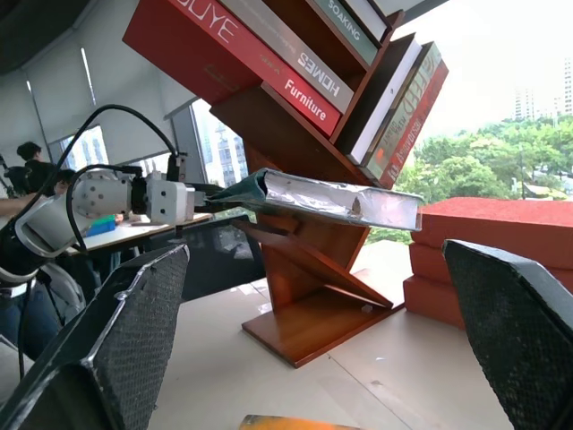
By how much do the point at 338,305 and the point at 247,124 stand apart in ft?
1.012

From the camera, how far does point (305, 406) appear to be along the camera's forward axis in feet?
1.213

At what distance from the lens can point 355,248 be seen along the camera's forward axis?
1.593 ft

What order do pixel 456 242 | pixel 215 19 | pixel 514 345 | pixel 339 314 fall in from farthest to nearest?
pixel 339 314 > pixel 215 19 > pixel 456 242 > pixel 514 345

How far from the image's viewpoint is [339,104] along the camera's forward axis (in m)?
0.419

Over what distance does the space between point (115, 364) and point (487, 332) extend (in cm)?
7.7

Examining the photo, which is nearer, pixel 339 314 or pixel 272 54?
pixel 272 54

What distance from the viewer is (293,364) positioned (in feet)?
1.432

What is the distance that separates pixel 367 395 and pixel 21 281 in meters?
0.433

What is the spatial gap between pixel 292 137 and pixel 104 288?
404mm

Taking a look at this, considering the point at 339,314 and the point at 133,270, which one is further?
the point at 339,314

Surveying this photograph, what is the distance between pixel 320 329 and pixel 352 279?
0.085 meters

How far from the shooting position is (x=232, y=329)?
57.6cm

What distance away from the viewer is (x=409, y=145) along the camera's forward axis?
463 millimetres

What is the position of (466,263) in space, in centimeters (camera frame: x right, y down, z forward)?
(4.6, 1.2, 8.7)

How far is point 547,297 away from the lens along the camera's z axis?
63 millimetres

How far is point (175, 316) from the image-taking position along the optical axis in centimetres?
9.0

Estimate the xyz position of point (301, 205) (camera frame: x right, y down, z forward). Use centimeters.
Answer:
(2.0, -0.9, 35.5)

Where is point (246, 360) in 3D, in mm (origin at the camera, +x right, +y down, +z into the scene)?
(-47, 198, 479)

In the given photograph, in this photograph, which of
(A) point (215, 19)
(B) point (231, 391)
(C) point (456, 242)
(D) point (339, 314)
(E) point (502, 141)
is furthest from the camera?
(E) point (502, 141)

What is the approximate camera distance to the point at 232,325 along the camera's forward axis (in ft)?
1.925

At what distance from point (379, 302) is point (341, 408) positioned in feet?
0.668

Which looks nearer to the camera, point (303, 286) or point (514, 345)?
point (514, 345)
